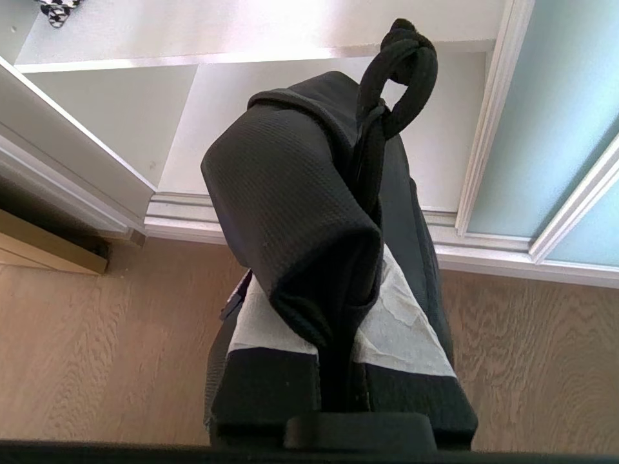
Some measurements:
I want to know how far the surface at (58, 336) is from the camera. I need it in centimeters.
roughly 108.2 cm
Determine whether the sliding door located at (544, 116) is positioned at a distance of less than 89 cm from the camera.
yes
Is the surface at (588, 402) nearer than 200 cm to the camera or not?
yes
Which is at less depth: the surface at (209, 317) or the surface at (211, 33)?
the surface at (211, 33)
